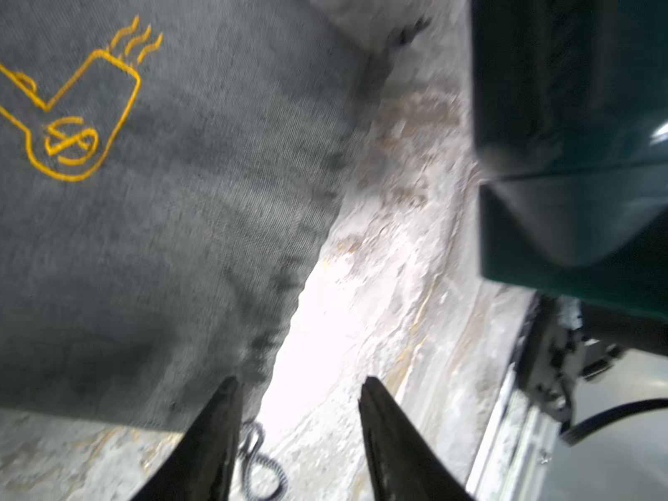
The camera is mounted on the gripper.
The Euclidean distance from the gripper fingertips to the grey cloth pouch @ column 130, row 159 is 111 mm.
